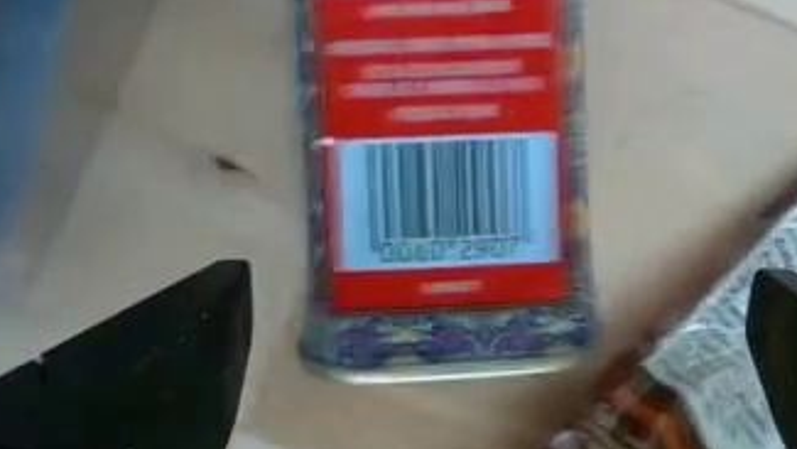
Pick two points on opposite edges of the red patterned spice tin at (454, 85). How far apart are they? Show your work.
Actual span ≈ 3.8 cm
Edges: (299, 90), (581, 82)
Span in pixels = √((581 - 299)² + (90 - 82)²) = 282 px
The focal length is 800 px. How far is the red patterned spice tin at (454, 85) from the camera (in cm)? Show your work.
Depth = focal length × actual span / span in pixels = 800 × 3.8 / 282 = 10.8 cm
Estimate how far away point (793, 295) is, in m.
0.09
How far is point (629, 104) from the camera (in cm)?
17.8
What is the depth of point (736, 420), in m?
0.17
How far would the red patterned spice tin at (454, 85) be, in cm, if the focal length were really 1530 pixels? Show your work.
Depth = focal length × actual span / span in pixels = 1530 × 3.8 / 282 = 20.6 cm
